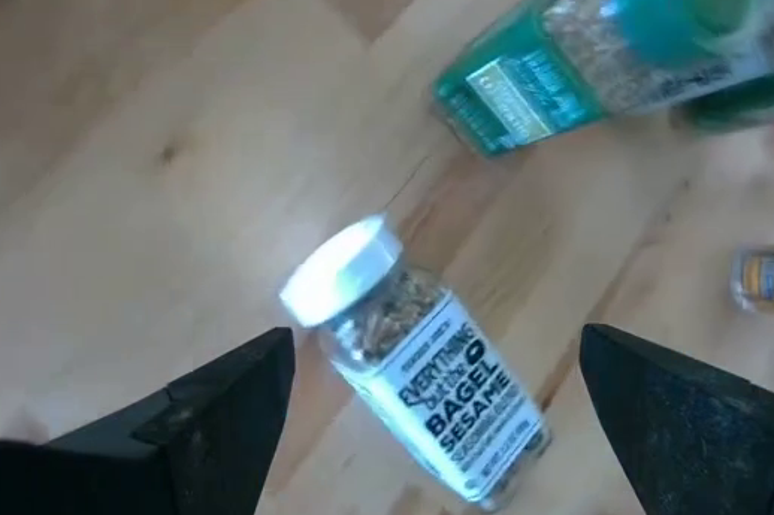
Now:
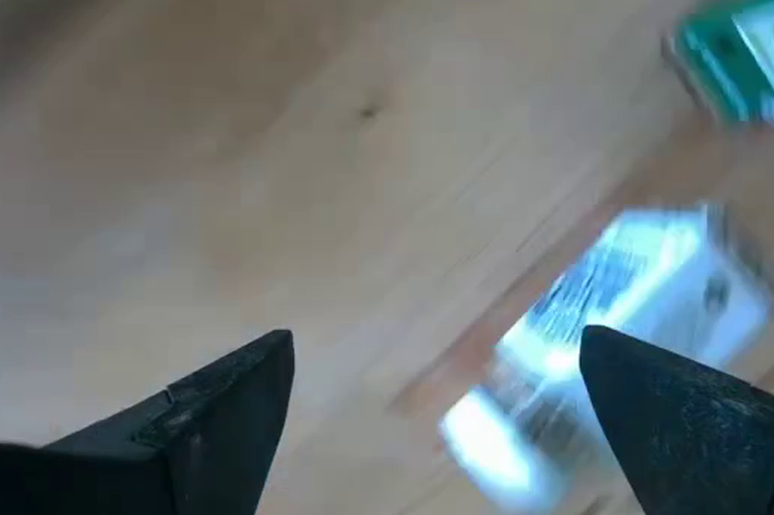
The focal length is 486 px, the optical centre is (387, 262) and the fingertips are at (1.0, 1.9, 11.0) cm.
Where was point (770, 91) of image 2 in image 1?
[505, 131]
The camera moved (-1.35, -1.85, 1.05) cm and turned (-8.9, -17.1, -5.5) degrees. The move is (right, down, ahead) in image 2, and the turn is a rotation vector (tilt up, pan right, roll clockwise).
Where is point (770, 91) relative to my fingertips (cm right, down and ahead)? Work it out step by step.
Same point in image 1: (505, 131)
Lens distortion: too large to triangulate
Depth by eye ≈ 15.1 cm
Right of the camera ≈ 12.1 cm
Down from the camera ≈ -5.4 cm
From the fingertips = (right, down, depth) - fingertips = (12.1, -5.4, 15.1) - (1.0, 1.9, 11.0) = (11.1, -7.3, 4.1) cm
Is that point where the fingertips would close? no
